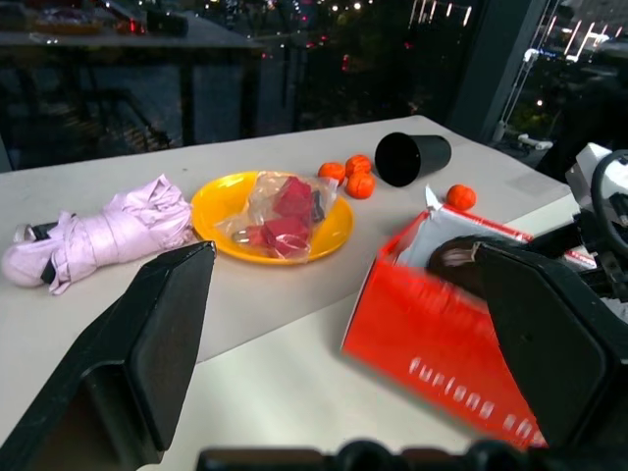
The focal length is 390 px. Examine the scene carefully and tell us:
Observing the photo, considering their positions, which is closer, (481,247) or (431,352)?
(481,247)

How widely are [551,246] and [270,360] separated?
0.225m

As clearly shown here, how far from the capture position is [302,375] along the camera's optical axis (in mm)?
295

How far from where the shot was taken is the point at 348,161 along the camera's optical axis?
0.595 meters

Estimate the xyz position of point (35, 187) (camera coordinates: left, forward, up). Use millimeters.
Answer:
(340, 467, 60)

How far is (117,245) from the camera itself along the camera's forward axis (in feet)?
1.140

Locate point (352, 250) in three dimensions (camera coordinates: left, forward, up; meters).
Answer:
(-0.046, 0.440, -0.016)

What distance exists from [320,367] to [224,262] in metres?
0.157

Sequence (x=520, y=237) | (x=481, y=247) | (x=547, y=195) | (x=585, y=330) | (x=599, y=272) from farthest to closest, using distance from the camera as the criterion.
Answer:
1. (x=547, y=195)
2. (x=520, y=237)
3. (x=599, y=272)
4. (x=481, y=247)
5. (x=585, y=330)

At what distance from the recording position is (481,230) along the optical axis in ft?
1.156

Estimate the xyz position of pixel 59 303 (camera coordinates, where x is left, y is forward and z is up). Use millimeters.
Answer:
(217, 327, -58)

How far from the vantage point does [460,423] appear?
0.273 meters

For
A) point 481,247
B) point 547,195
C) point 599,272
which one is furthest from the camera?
point 547,195

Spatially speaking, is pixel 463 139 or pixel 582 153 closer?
pixel 582 153

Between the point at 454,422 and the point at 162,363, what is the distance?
0.877ft

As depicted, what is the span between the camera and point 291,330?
33.4cm

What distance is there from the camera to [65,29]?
0.961 m

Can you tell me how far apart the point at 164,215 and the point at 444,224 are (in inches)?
10.57

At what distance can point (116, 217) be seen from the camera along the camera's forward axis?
0.358 meters

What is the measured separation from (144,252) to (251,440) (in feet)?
0.676

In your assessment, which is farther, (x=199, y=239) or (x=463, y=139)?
(x=463, y=139)

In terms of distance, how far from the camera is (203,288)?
3.60 inches
